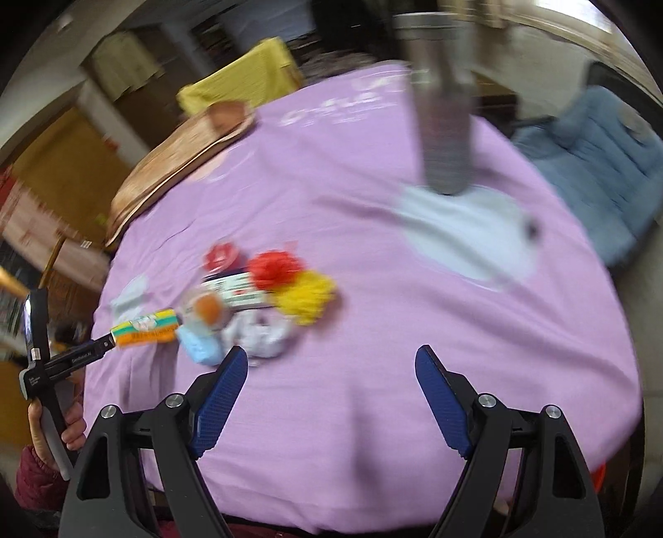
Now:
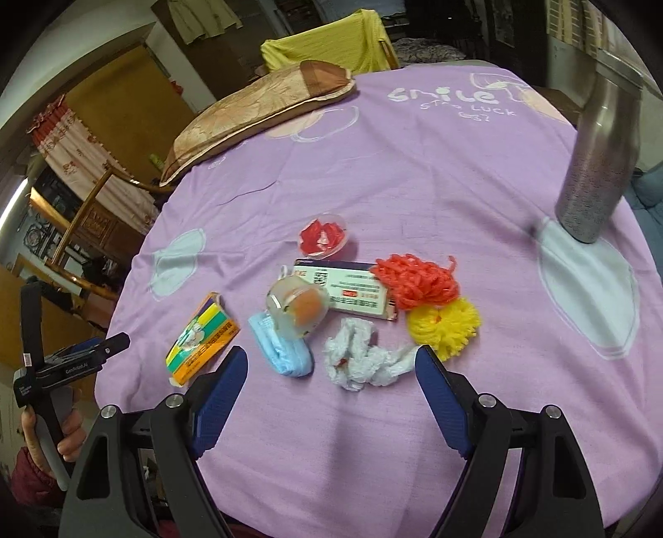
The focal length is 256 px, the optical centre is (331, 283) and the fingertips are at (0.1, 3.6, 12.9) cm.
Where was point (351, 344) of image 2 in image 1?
[240, 329]
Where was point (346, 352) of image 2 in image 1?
[237, 335]
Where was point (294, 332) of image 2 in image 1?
[207, 331]
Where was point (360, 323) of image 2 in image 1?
[249, 313]
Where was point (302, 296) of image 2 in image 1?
[200, 300]
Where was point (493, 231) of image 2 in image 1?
[354, 213]
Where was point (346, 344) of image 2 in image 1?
[235, 329]
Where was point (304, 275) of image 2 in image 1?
[210, 287]
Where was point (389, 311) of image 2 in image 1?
[269, 298]
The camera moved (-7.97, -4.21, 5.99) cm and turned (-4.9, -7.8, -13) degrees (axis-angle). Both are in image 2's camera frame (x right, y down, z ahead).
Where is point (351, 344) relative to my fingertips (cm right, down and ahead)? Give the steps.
In image 1: (240, 329)
Lens distortion: too large to triangulate
Depth ~ 20.0 cm
Right of the camera = (x - centre x) * depth / focal length = (351 - 331) * 20.0 / 256 = 1.6 cm
Down from the camera = (y - centre y) * depth / focal length = (344 - 283) * 20.0 / 256 = 4.8 cm
Offset = (right, down, depth) - fingertips = (1.6, 4.8, 20.0) - (0.1, 3.6, 12.9) = (1.5, 1.2, 7.1) cm
Between the fingers? no
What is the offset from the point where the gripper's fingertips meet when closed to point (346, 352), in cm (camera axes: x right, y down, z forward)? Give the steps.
In image 1: (237, 335)
Lens distortion: too large to triangulate
Depth ~ 19.6 cm
Right of the camera = (x - centre x) * depth / focal length = (346 - 331) * 19.6 / 256 = 1.1 cm
Down from the camera = (y - centre y) * depth / focal length = (352 - 283) * 19.6 / 256 = 5.3 cm
Offset = (right, down, depth) - fingertips = (1.1, 5.3, 19.6) - (0.1, 3.6, 12.9) = (1.0, 1.7, 6.7) cm
Between the fingers? no
